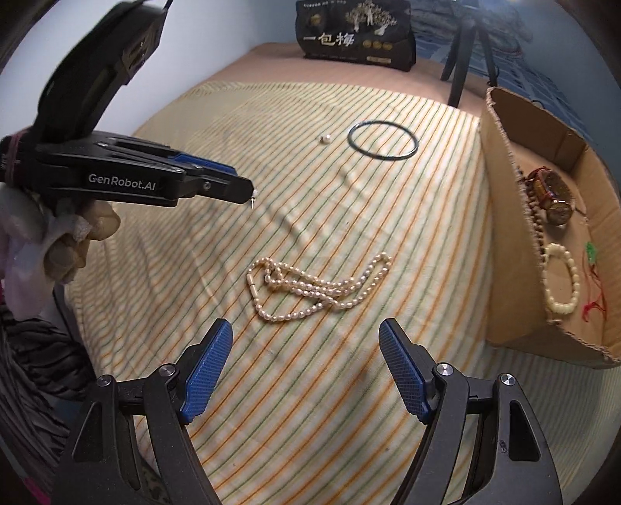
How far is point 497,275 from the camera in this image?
117 mm

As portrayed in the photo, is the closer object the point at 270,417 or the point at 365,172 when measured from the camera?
the point at 270,417

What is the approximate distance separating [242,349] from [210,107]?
36.6cm

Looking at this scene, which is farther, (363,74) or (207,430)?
(363,74)

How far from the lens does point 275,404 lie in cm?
12.0

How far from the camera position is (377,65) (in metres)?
0.317

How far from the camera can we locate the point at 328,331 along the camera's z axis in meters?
0.136

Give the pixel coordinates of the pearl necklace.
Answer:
(314, 288)

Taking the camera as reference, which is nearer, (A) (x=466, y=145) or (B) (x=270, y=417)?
(B) (x=270, y=417)

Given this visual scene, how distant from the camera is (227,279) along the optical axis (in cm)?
16.3

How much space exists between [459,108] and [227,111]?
0.336m

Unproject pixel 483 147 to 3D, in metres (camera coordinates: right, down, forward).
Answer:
(0.185, -0.115, 0.179)

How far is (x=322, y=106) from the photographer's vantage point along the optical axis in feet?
0.826

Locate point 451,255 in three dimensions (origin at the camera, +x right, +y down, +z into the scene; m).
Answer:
(0.099, -0.001, 0.141)

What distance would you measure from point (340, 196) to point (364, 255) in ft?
0.175

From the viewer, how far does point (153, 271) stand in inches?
7.15

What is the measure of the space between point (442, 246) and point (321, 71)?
372 millimetres

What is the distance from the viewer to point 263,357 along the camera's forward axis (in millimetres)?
135
